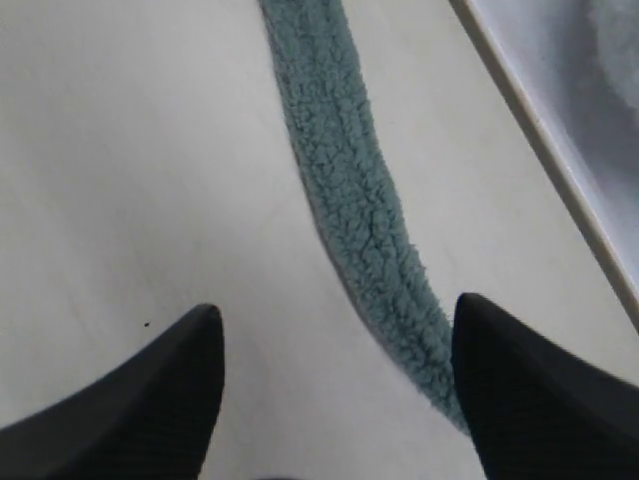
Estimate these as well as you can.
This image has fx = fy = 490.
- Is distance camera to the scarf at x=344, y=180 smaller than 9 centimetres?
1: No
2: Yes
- 1: No
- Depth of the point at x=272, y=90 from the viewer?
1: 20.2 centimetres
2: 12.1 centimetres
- 1: 20.2 centimetres
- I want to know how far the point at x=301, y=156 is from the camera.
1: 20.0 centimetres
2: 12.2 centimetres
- 1: 20.0 centimetres
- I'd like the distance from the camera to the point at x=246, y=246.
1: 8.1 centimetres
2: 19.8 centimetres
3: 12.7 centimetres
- 2: 19.8 centimetres
